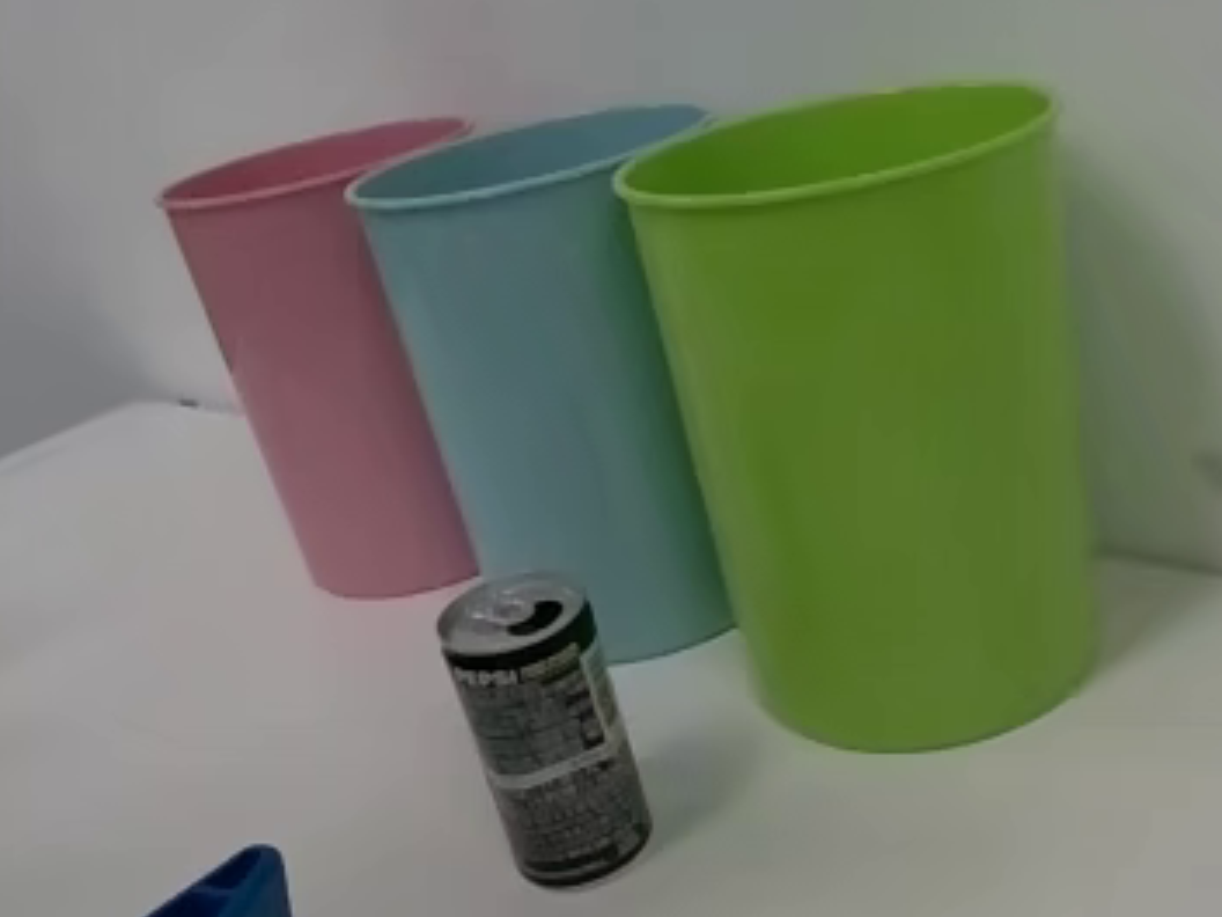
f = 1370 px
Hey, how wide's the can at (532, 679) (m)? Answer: 0.046 m
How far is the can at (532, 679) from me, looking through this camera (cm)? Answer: 44.7 cm
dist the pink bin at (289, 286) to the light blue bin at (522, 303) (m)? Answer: 0.169 m
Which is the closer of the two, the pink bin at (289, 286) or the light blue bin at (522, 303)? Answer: the light blue bin
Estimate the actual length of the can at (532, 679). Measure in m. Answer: 0.112 m
